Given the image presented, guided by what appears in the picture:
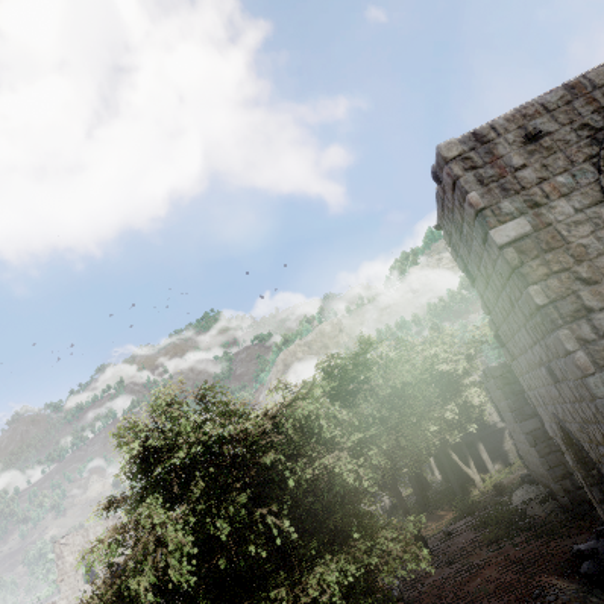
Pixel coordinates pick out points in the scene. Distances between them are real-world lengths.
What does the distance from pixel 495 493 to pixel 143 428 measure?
21820 mm

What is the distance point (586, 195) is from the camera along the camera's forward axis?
898 cm

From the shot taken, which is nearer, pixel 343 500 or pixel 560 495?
pixel 343 500

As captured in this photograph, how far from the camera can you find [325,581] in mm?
7928

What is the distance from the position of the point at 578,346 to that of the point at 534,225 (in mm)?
2272

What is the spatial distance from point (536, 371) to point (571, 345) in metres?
3.35

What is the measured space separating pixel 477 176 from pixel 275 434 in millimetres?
6286

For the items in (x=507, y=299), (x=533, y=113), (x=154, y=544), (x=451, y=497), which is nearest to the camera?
(x=154, y=544)

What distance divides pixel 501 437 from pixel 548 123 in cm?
2815

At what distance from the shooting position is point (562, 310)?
8692 millimetres

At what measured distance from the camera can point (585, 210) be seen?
29.3 ft

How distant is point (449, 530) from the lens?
74.5 ft

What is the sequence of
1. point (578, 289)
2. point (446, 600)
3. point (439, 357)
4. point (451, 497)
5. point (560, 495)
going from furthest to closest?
point (451, 497)
point (439, 357)
point (560, 495)
point (446, 600)
point (578, 289)

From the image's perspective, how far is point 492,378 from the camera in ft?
62.2

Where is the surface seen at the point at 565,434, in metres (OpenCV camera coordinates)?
(6.20, 3.04, 12.25)

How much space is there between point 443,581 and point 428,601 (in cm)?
94

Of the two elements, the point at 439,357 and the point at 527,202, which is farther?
the point at 439,357

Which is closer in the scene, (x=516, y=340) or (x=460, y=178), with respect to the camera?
(x=460, y=178)

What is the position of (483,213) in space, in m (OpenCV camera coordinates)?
(3.48, -1.77, 9.38)

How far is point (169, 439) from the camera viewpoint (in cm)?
812

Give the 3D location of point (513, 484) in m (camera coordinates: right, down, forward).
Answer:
(9.36, 7.94, 23.20)

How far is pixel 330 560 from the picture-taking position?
827 cm

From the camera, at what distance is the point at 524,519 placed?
1841 centimetres
